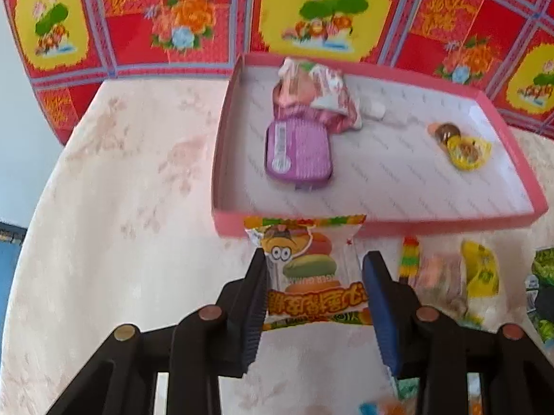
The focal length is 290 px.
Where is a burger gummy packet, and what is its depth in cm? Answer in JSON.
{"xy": [315, 273], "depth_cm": 11.1}
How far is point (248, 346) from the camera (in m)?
0.072
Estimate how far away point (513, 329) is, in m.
0.062
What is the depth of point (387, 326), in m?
0.078
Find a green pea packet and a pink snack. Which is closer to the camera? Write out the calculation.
Green pea packet: pixel (551, 266), depth ≈ 12.6 cm
Pink snack: pixel (297, 156), depth ≈ 20.2 cm
Comparison: 12.6 < 20.2
Closer: green pea packet
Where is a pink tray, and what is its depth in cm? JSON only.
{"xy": [392, 174], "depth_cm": 23.3}
